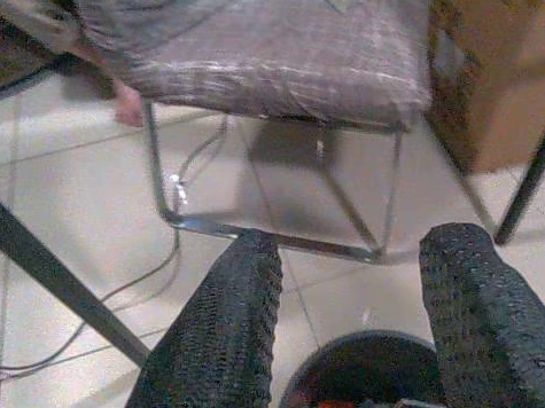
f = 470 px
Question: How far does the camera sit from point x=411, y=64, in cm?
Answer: Roughly 60.0 cm.

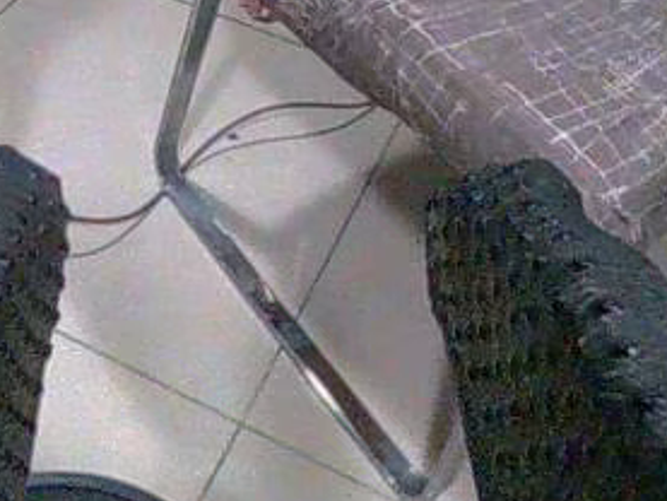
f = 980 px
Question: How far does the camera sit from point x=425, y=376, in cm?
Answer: Roughly 98.3 cm.

